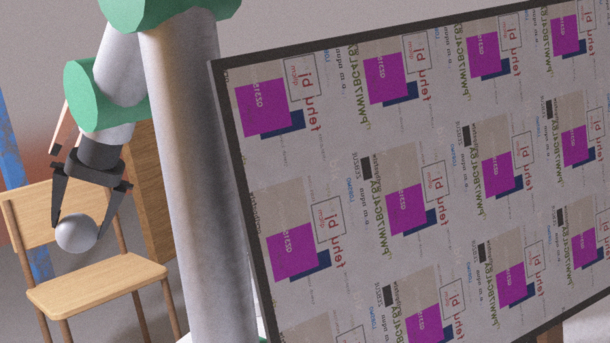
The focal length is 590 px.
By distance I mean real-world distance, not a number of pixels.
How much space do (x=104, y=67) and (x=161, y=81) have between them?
0.20 m

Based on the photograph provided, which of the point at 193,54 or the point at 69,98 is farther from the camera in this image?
the point at 69,98

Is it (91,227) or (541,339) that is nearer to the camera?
(541,339)

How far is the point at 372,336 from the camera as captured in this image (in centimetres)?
54.1

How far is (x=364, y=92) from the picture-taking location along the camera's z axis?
20.16 inches

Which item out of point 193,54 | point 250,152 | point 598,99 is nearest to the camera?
point 250,152

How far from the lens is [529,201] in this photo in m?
0.63

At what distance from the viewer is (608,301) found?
0.98 m

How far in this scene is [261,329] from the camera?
111.1cm

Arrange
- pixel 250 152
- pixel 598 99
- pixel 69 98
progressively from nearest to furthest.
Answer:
pixel 250 152 → pixel 598 99 → pixel 69 98

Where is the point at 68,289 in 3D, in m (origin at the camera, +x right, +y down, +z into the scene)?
(-0.884, 0.441, 2.214)

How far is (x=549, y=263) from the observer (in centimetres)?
65.6

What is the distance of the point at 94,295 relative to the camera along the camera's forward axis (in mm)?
2104

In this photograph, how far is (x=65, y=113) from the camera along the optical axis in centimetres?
109.1

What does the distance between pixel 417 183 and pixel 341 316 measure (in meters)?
0.14

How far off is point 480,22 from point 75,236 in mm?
699

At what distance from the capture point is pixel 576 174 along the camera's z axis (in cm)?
66.5

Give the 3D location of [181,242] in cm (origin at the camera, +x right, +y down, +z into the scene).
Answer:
(-13.2, 7.6, 63.2)

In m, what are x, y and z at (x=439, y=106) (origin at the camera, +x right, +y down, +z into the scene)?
(0.126, -0.061, 0.556)

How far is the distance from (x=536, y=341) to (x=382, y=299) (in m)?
0.24

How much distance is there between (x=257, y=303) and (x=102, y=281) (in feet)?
4.19

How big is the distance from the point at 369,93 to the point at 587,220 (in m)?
0.34

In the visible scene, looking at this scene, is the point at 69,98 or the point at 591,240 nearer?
the point at 591,240
